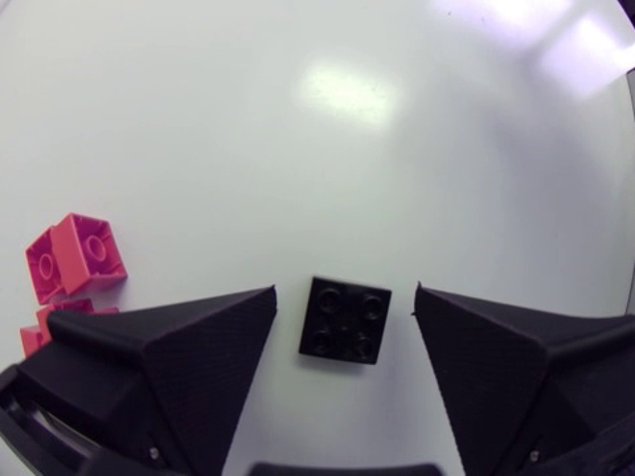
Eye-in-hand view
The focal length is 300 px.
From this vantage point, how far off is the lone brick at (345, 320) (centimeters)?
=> 11.1 centimeters.
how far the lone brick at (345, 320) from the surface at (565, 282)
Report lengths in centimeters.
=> 13.8 centimeters.
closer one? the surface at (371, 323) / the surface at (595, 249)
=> The surface at (371, 323).
